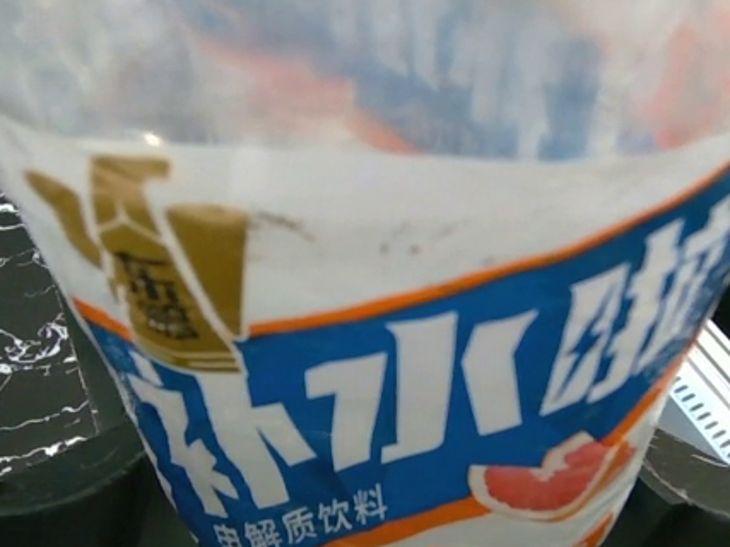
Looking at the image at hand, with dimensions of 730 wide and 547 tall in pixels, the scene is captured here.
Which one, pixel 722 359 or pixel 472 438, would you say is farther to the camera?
pixel 722 359

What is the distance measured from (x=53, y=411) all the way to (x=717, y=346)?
0.67m

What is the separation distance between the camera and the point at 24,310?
605 mm

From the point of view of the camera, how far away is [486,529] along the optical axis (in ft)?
0.23

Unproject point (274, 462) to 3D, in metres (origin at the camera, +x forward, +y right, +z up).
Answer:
(0.065, -0.009, -0.019)

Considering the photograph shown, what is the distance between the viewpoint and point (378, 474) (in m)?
0.07

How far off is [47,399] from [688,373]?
614 millimetres

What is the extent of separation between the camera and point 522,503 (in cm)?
6.8

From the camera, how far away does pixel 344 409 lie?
0.197 ft

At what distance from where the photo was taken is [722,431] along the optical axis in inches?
25.11

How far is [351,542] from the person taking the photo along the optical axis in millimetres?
72

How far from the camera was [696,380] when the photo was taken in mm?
678

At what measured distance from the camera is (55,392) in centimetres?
55.7

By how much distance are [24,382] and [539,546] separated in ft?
1.88

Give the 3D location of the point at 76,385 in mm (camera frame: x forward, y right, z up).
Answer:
(565, -239, -93)

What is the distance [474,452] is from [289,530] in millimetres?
24

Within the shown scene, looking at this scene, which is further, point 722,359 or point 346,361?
point 722,359

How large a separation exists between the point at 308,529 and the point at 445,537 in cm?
1.5

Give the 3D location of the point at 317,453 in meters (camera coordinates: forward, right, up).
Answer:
(0.064, -0.005, -0.017)

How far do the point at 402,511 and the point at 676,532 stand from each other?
1.32 inches
